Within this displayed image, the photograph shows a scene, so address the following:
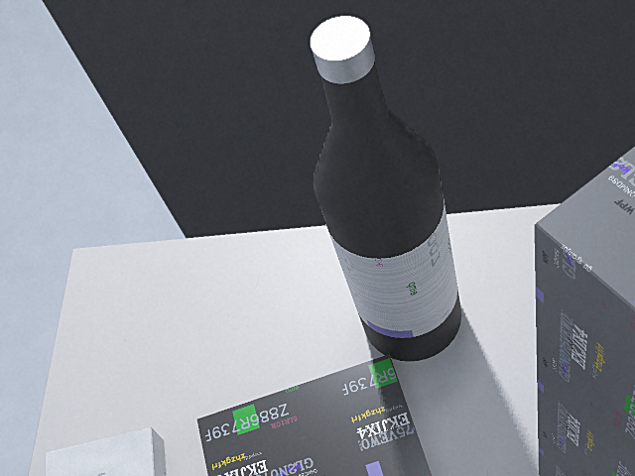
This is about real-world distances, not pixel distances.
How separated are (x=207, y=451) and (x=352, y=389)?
11.5 centimetres

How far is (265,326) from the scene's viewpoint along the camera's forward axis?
728mm

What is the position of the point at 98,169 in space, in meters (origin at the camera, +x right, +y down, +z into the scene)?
(-0.473, -0.149, 1.992)

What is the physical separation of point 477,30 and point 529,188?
26.1 cm

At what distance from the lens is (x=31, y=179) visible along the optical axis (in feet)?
6.614

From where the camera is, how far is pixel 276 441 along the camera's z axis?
66.4 centimetres

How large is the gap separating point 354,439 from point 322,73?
294 millimetres

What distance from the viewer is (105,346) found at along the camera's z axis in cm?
74.9

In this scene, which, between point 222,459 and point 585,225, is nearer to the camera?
point 585,225

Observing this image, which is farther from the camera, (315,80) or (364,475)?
(315,80)

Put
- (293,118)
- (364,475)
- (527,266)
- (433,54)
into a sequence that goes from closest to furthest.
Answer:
(364,475) → (527,266) → (433,54) → (293,118)

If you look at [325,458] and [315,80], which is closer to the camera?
[325,458]

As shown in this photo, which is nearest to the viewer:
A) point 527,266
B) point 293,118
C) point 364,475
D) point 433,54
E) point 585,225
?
point 585,225

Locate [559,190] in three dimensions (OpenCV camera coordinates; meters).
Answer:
(0.274, -0.053, 1.042)

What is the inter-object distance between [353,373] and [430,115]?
0.353m

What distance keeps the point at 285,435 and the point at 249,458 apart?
3.0 centimetres

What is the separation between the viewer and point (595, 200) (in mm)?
365

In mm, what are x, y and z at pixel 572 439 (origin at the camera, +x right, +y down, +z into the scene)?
(140, 111, 504)

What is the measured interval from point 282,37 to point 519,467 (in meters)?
0.442

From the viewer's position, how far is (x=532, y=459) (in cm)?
62.9

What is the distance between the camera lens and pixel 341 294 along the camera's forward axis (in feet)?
2.395

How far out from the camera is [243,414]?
68.1 centimetres

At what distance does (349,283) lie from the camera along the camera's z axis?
622 mm
